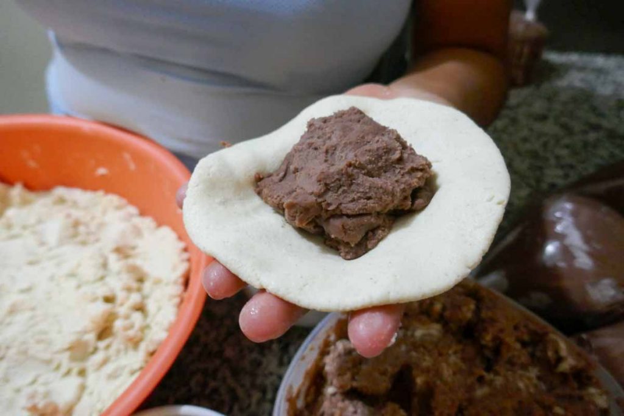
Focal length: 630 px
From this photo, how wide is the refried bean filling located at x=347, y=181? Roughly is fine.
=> Just about 77 mm.
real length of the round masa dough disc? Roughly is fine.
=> 138 mm.
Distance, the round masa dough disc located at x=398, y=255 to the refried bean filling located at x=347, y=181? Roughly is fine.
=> 38 mm
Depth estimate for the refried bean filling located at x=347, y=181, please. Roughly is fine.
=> About 270 mm.
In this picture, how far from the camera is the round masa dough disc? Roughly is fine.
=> About 260 mm.
